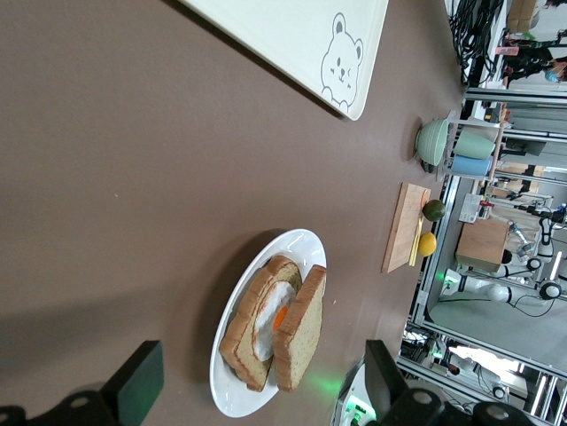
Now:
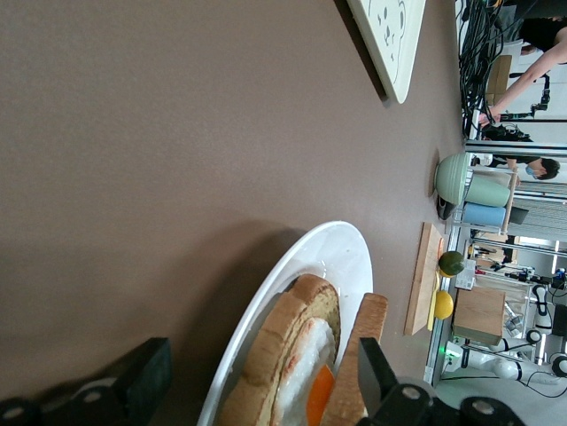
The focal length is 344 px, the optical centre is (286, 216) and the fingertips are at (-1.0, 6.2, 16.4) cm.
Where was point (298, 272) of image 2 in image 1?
[272, 255]
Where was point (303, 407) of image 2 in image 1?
[271, 327]
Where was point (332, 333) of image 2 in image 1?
[293, 287]
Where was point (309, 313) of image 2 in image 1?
[275, 280]
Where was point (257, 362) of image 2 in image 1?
[245, 306]
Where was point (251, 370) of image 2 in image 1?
[242, 310]
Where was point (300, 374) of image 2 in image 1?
[268, 312]
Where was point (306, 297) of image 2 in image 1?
[273, 271]
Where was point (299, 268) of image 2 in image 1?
[273, 253]
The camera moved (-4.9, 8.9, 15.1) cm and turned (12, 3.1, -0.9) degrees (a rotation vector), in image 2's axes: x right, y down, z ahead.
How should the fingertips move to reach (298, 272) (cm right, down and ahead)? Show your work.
Match in image 1: (272, 255)
Lens distortion: small
Without the rotation = (272, 255) rotated by (-12, -3.1, 0.9) degrees = (251, 331)
Shift in y = 331 - 272 = 59 px
Pixels from centre = 331 - 216 = 115 px
Depth = (focal length * move down - pixels from centre * move ahead) / shift = (344 * 8.9 - 115 * 15.1) / 59 = (3061.6 - 1736.5) / 59 = 1325.1 / 59 = 22.5 cm
Right of the camera = (x - centre x) * depth / focal length = (298 - 286) * 22.5 / 344 = 0.8 cm
Down from the camera = (y - centre y) * depth / focal length = (272 - 216) * 22.5 / 344 = 3.7 cm
From the fingertips = (right, down, depth) - fingertips = (0.8, 3.7, 22.5) - (-1.0, 6.2, 16.4) = (1.8, -2.5, 6.1) cm
Is that point where the fingertips would close? no
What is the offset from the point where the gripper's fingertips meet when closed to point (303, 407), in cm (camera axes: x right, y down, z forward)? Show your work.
Match in image 1: (271, 327)
Lens distortion: small
Without the rotation = (271, 327) rotated by (-12, -3.1, 0.9) degrees = (247, 414)
Shift in x = 247 - 303 = -56 px
Pixels from centre = 247 - 286 = -39 px
Depth = (focal length * move right - pixels from centre * move ahead) / shift = (344 * (-4.9) - (-39) * 15.1) / (-56) = (-1685.6 - (-588.9)) / (-56) = -1096.7 / (-56) = 19.6 cm
Right of the camera = (x - centre x) * depth / focal length = (303 - 286) * 19.6 / 344 = 1.0 cm
Down from the camera = (y - centre y) * depth / focal length = (407 - 216) * 19.6 / 344 = 10.9 cm
From the fingertips = (right, down, depth) - fingertips = (1.0, 10.9, 19.6) - (-1.0, 6.2, 16.4) = (2.0, 4.7, 3.2) cm
Is that point where the fingertips would close? no
